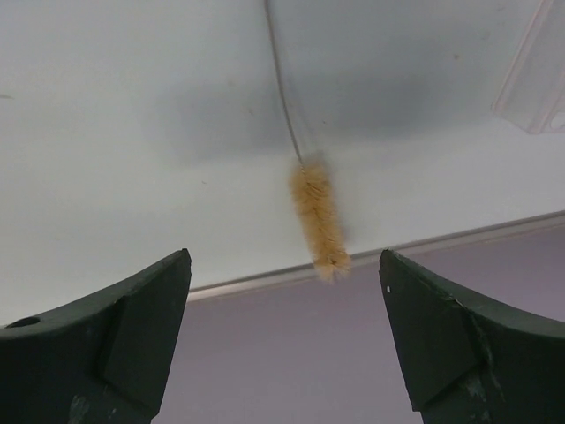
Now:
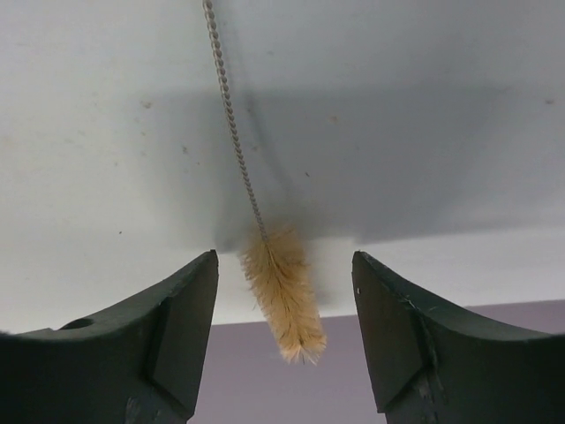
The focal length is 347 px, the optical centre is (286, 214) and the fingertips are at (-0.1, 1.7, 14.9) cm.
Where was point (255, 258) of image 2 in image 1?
[296, 183]
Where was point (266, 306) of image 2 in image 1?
[306, 223]
